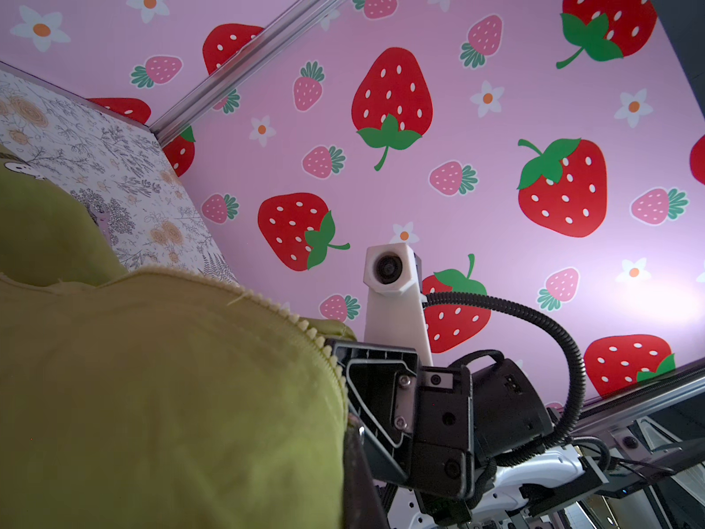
pixel (532, 404)-to-pixel (554, 272) depth gap - 43.7 cm
front-most of pixel (387, 504), pixel (462, 491) - pixel (387, 504)
farther from lens, pixel (463, 241) or pixel (418, 345) - pixel (463, 241)
camera-to-pixel (251, 61) distance - 64.9 cm
range pixel (554, 272) to pixel (462, 491) - 63.9 cm
